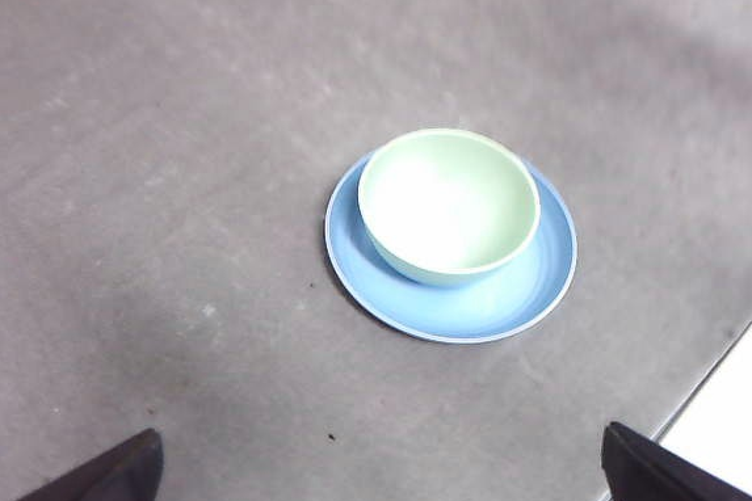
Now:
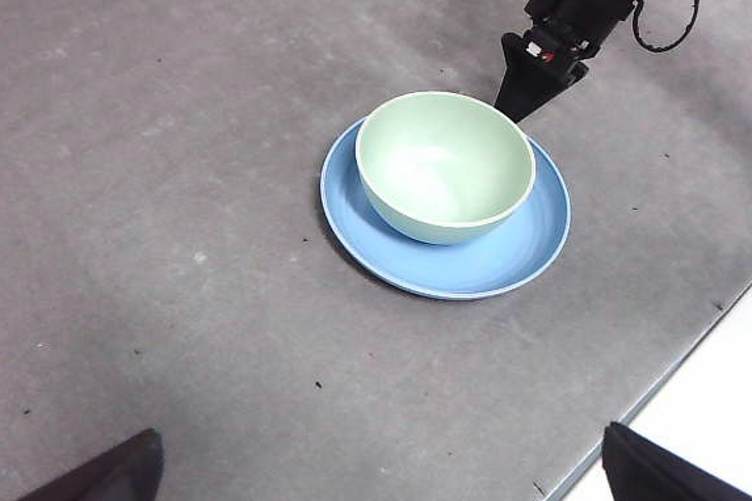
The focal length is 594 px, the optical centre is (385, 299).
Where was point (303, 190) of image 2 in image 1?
[308, 234]
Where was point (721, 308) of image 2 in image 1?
[731, 336]
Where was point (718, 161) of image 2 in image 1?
[725, 179]
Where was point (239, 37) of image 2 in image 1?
[236, 75]
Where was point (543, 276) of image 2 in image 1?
[552, 310]
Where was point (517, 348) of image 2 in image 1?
[528, 388]
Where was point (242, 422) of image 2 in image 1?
[258, 480]
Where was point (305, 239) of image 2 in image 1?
[312, 285]
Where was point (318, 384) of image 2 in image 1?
[331, 437]
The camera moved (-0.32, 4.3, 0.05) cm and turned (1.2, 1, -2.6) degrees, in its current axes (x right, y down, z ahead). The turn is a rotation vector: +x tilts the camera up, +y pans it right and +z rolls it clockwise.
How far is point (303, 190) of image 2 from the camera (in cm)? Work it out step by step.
Match in image 1: (308, 234)
Lens distortion: small
With the camera's turn undone = (308, 234) rotated by (-1.2, -1, 2.6) degrees = (300, 243)
Disparity in y = 243 − 190 = 53 px
Pixels from centre = 243 − 299 = -56 px
Depth = (focal length × move down − pixels from centre × move ahead) / disparity = (594 × 4.3 − (-56) × 0.05) / 53 = (2554.2 − (-2.8)) / 53 = 2557 / 53 = 48.2 cm
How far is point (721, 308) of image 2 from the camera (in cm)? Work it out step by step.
Match in image 1: (731, 336)
Lens distortion: small
With the camera's turn undone = (731, 336) rotated by (-1.2, -1, 2.6) degrees = (716, 363)
Disparity in y = 363 − 308 = 55 px
Pixels from centre = 363 − 299 = 64 px
Depth = (focal length × move down − pixels from centre × move ahead) / disparity = (594 × 4.3 − 64 × 0.05) / 55 = (2554.2 − 3.2) / 55 = 2551 / 55 = 46.4 cm
